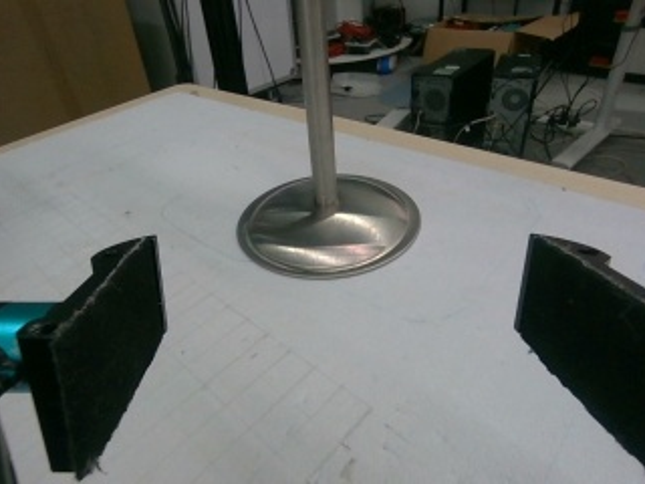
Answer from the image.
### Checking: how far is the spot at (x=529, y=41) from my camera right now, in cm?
225.3cm

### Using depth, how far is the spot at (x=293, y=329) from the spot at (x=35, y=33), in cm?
191.5cm

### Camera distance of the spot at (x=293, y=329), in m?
0.268m

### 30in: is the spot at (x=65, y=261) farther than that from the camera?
nope

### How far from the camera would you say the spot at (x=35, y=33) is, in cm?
159.7cm

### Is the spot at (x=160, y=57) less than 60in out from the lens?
nope

